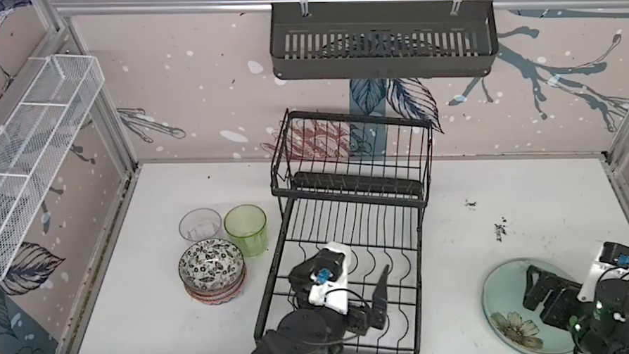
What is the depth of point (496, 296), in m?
0.95
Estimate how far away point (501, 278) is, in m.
0.98
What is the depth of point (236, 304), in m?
0.98
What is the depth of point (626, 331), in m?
0.59
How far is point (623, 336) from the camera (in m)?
0.60
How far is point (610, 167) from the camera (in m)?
1.26
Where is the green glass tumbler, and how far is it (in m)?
(244, 224), 1.033 m
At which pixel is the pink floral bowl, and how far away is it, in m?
(216, 264), 0.990 m
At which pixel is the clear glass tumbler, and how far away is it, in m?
(207, 224), 1.059 m
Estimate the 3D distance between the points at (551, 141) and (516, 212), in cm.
23.4
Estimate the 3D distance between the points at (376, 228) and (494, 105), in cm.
40.1
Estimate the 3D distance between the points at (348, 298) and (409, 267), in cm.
13.8
